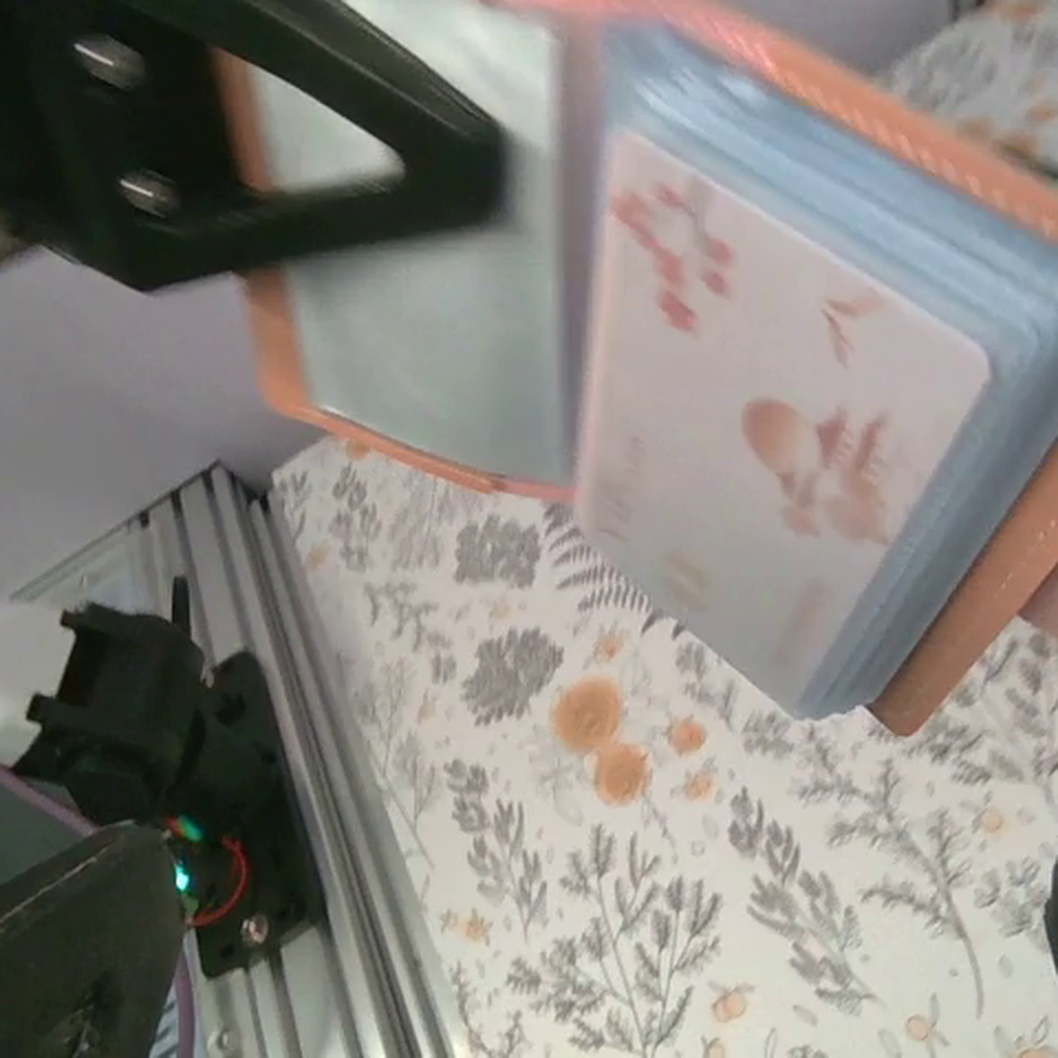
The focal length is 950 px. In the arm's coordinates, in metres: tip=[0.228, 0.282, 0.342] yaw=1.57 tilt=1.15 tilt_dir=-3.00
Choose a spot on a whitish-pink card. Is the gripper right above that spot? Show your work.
Whitish-pink card: at (768, 441)
Where the gripper would land: below the picture
Offset right in the picture ≈ 0.020 m
Offset up in the picture ≈ 0.055 m
Picture right, in the arm's axes = (cos(yaw), sin(yaw)) = (cos(1.57), sin(1.57)) = (0.001, 1.000)
Picture up, in the arm's axes = (-sin(yaw), cos(yaw)) = (-1.000, 0.001)
Move = offset right * picture right + offset up * picture up = 0.020 * (0.001, 1.000) + 0.055 * (-1.000, 0.001) = (-0.055, 0.020) m
Goal = tip + move = (0.228, 0.282) + (-0.055, 0.020) = (0.173, 0.302) m
Distance to move = sqrt((-0.055)^2 + 0.020^2) = 0.059 m
Lined up (within 0.02 m)? 0.059 >= 0.02, so no
